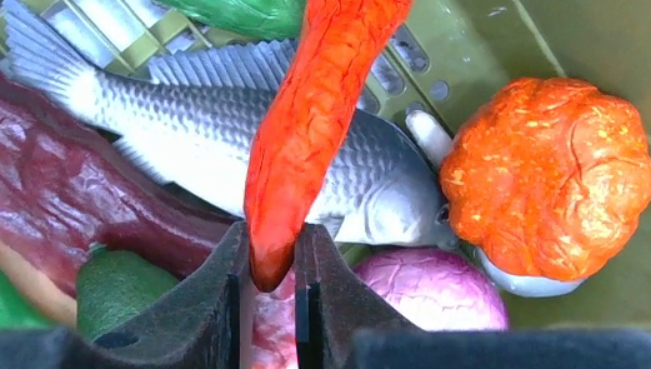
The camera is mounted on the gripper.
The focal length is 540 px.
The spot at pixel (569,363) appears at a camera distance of 3 cm.
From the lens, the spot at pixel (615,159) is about 19 cm away.
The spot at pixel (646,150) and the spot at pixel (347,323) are 16 cm apart.
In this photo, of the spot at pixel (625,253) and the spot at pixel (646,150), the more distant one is the spot at pixel (625,253).
